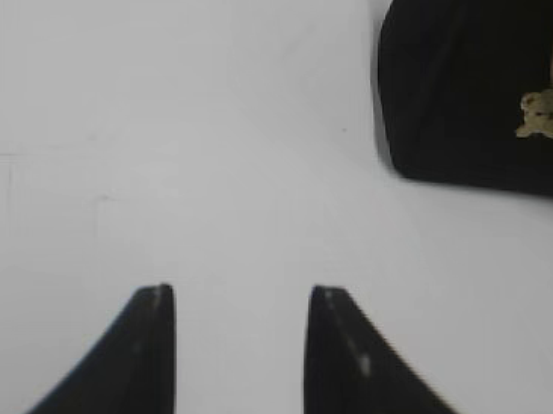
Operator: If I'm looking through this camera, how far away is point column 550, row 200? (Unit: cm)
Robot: It's 42.6 cm away.
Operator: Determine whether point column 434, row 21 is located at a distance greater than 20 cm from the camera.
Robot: yes
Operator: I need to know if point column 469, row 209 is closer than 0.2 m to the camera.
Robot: no
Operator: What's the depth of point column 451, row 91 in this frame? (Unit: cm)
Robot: It's roughly 38.0 cm from the lens.
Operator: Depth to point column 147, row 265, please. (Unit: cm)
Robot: It's about 35.8 cm away.
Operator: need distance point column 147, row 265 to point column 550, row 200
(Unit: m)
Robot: Around 0.227 m, point to point.
